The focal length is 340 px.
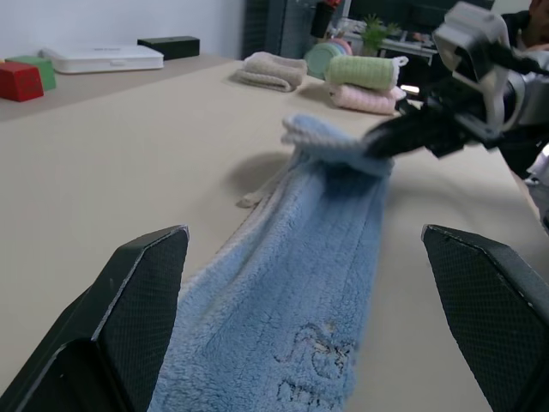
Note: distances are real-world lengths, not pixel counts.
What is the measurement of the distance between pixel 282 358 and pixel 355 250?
0.353 feet

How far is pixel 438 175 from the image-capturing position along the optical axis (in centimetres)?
41.4

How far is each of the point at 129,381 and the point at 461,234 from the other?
0.083 m

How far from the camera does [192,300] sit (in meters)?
0.187

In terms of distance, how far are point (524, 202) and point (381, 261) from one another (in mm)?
259

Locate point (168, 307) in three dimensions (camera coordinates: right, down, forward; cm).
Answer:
(-2.6, 2.5, 8.4)

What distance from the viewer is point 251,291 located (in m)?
0.198

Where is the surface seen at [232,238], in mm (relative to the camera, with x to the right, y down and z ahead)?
(-30, 22, 247)

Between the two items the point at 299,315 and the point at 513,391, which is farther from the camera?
the point at 299,315

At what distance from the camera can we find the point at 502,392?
67 mm

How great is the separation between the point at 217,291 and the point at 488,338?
0.487 ft

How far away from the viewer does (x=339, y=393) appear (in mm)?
159

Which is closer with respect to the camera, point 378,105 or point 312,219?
point 312,219

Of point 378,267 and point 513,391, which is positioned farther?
point 378,267

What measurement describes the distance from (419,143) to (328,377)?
21.9 cm

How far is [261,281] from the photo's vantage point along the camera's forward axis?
0.674 feet

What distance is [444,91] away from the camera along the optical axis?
0.286 m

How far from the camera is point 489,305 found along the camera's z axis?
7.1 centimetres

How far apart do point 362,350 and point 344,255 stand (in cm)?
7.1

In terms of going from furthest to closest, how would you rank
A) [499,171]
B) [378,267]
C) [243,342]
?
[499,171]
[378,267]
[243,342]

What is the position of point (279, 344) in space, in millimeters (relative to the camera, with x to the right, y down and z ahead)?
(3, 70, 173)

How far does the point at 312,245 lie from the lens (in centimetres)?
24.3

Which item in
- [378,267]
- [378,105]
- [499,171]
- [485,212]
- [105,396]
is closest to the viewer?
[105,396]
